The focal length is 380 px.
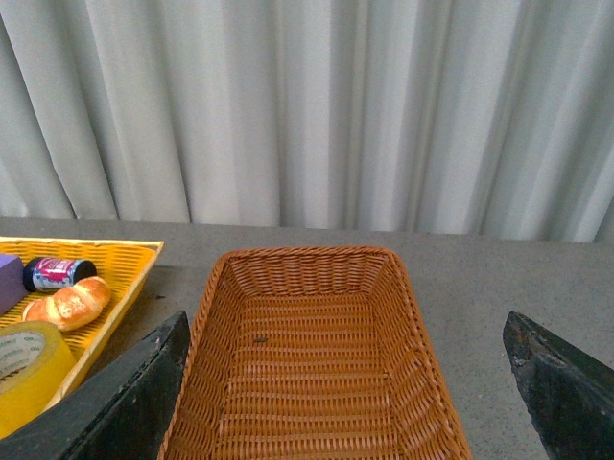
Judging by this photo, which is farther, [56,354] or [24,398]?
[56,354]

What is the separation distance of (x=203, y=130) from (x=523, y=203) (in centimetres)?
56.1

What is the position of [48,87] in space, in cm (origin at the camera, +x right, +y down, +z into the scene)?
(-40.3, -22.9, 58.8)

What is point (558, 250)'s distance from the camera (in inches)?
25.36

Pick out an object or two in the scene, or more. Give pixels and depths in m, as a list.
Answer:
- basket (307, 364): 0.416 m

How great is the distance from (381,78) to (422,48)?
0.072 m

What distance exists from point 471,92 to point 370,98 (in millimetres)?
155

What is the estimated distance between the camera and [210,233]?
698 millimetres

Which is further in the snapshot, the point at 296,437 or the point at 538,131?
the point at 538,131

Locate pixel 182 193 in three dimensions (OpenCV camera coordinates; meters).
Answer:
(-0.228, -0.076, 0.696)

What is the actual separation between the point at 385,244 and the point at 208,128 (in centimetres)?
35.6

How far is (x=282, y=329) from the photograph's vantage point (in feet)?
1.517

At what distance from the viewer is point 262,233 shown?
0.700 meters

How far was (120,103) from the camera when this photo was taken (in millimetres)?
588

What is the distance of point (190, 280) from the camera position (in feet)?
1.877

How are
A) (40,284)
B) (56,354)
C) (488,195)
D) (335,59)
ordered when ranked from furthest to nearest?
(488,195) > (335,59) > (40,284) > (56,354)

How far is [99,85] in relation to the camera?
61.1 cm

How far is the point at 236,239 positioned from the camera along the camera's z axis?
67.8cm
